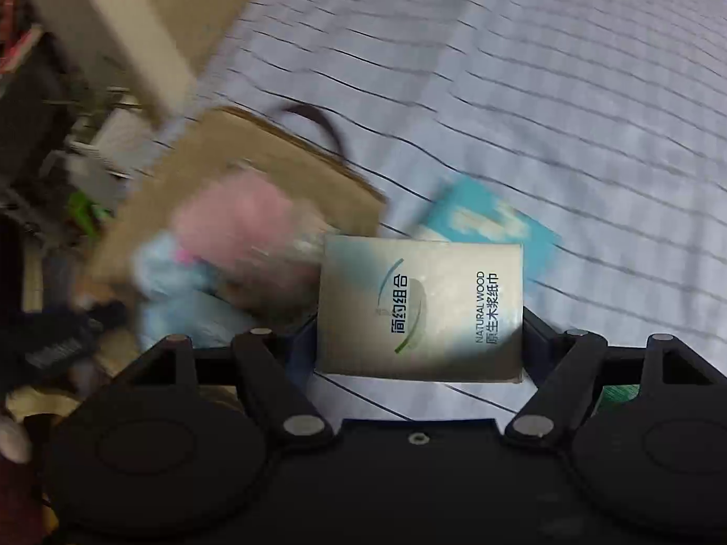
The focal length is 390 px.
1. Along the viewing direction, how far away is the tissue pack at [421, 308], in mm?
Around 115 millimeters.
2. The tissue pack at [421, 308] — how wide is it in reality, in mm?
Around 43 millimeters.
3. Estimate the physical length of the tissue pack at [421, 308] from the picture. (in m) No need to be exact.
Around 0.06 meters.
